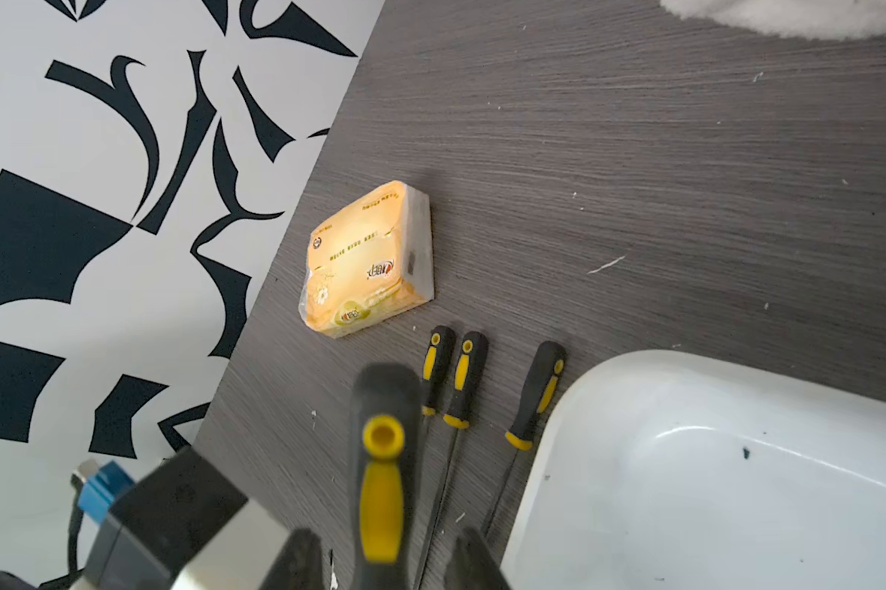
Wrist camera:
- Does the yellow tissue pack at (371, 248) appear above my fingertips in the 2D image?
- Yes.
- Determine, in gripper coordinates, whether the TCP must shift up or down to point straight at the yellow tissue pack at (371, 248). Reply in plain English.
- For pointing at the yellow tissue pack at (371, 248), the required vertical shift in gripper coordinates is down.
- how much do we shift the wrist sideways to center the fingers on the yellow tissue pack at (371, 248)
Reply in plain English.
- Centering the tool tip on the yellow tissue pack at (371, 248) calls for a sideways translation of 2.2 centimetres to the left.
